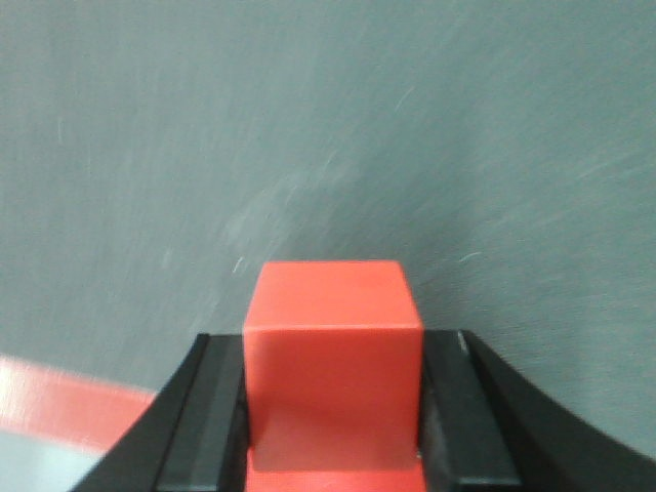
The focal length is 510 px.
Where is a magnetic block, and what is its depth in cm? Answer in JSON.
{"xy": [333, 332], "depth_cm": 9.3}
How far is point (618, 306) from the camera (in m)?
0.220
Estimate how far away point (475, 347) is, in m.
0.104
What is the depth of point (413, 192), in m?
0.255
